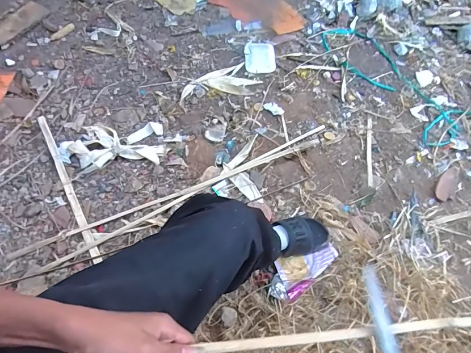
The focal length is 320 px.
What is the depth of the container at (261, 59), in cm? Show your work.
Edge pixels: (244, 58), (275, 58)
Physical size ≈ 12.9 cm
Size in pixels = 275 - 244 = 31 px
Depth = focal length * physical size / size in pixels = 320 * 12.9 / 31 = 133.2 cm
